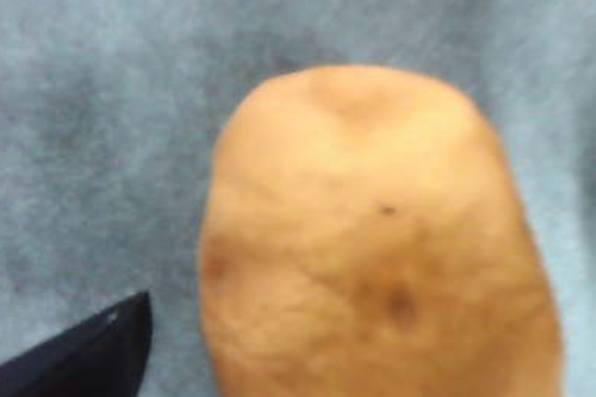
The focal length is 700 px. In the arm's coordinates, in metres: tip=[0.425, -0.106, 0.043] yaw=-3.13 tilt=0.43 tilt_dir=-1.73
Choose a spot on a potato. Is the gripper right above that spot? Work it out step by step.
Potato: pixel (377, 315)
Spot straight below the gripper: (391, 311)
Error right in the picture ≈ -0.003 m
Error up in the picture ≈ 0.002 m
Picture right, in the arm's axes = (cos(yaw), sin(yaw)) = (cos(-3.13), sin(-3.13)) = (-1.000, -0.012)
Picture up, in the arm's axes = (-sin(yaw), cos(yaw)) = (0.012, -1.000)
Move = error right × picture right + error up × picture up = -0.003 × (-1.000, -0.012) + 0.002 × (0.012, -1.000) = (0.003, -0.002) m
New position = tip + move = (0.425, -0.106) + (0.003, -0.002) = (0.428, -0.108) m
Length of the move = √(0.003² + (-0.002)²) = 0.004 m
Lined up (within 0.02 m)? 0.004 < 0.02, so yes
